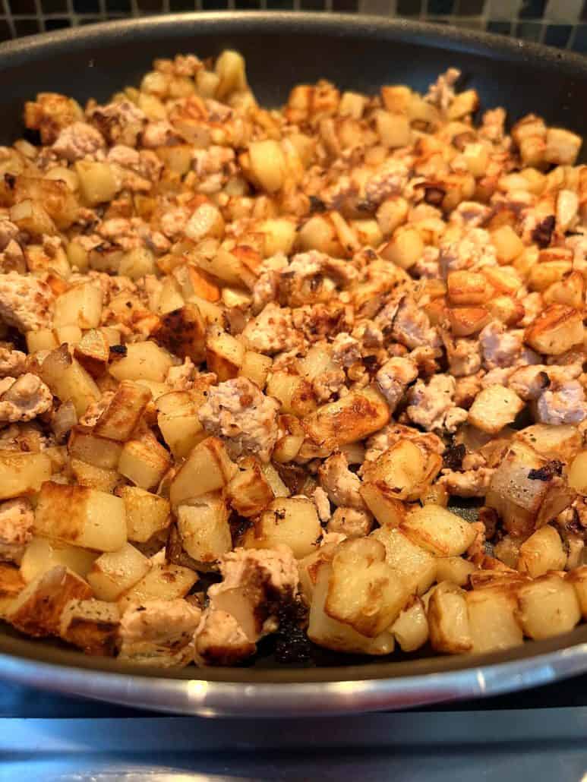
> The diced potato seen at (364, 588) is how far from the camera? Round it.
About 9 in.
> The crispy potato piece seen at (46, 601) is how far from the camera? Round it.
About 9 in.
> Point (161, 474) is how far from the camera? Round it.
About 10 in.
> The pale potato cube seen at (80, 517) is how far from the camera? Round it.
About 10 in.
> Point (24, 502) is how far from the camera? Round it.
About 10 in.
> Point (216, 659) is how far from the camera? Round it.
About 9 in.
